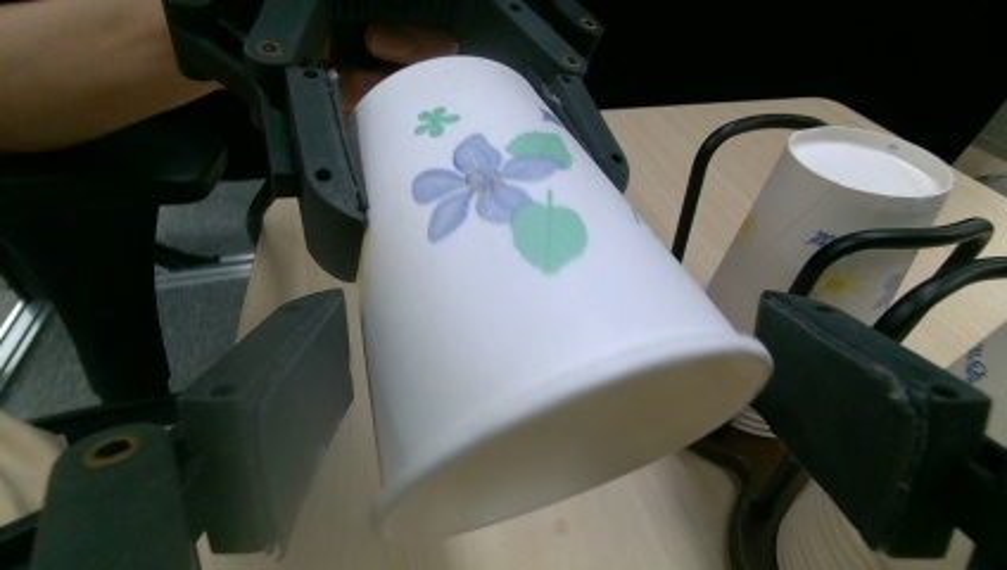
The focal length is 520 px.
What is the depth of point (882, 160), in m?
0.186
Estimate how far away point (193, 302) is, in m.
1.227
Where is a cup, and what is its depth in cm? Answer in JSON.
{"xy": [561, 362], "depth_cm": 5.3}
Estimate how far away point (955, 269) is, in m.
0.141
